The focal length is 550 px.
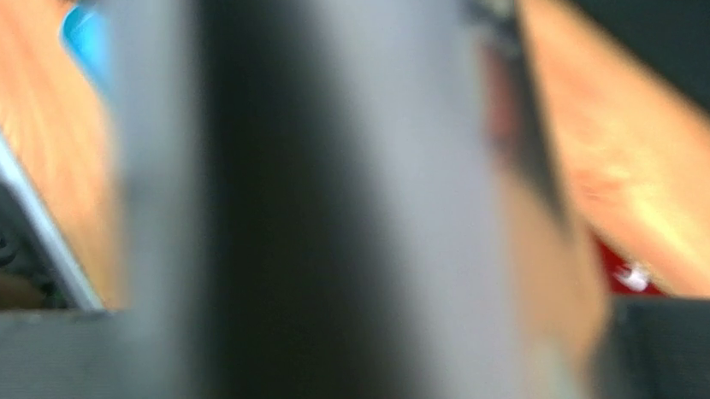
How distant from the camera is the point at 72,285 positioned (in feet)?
1.189

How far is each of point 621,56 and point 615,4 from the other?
0.112ft

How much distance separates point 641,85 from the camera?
0.323 meters

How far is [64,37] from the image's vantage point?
1.354 ft

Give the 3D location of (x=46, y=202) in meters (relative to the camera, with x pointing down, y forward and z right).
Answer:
(0.001, 0.386, -0.200)

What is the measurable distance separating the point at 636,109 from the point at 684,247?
8.8cm

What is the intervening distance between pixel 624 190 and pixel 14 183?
0.392m

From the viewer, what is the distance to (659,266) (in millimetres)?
295

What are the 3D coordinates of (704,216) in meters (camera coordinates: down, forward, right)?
(0.010, 0.296, 0.200)

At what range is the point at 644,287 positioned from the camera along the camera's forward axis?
29.3 centimetres

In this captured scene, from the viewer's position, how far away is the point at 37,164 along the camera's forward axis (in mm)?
395

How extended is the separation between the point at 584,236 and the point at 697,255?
0.063m

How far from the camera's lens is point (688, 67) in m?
0.309

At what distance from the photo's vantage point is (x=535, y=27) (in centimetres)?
34.9

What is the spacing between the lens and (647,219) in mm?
303

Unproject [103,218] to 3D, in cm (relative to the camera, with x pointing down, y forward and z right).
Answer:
(1.1, 37.5, -16.0)
